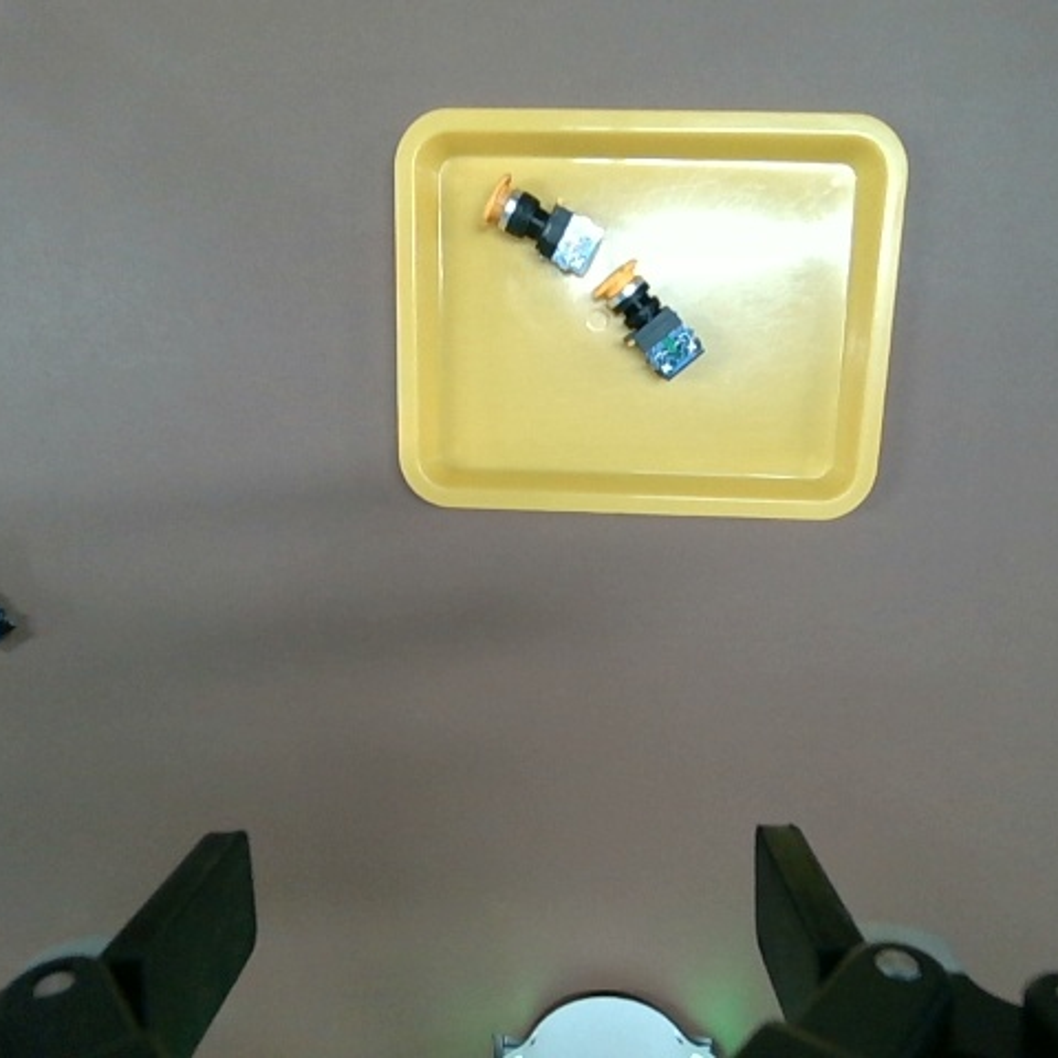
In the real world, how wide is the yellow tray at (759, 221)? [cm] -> 33.5 cm
